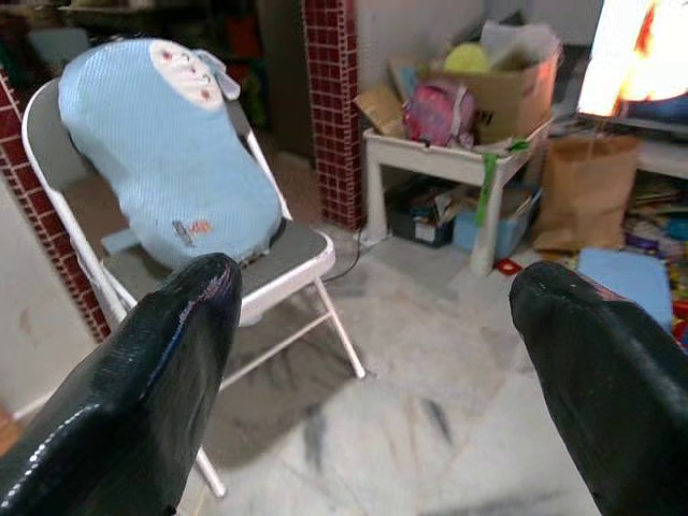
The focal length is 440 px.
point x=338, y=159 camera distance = 1.57 m
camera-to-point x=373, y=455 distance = 0.96 m
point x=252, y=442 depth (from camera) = 1.00 m
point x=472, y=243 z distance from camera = 1.51 m
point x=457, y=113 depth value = 1.28 m
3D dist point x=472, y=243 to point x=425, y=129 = 0.43 m
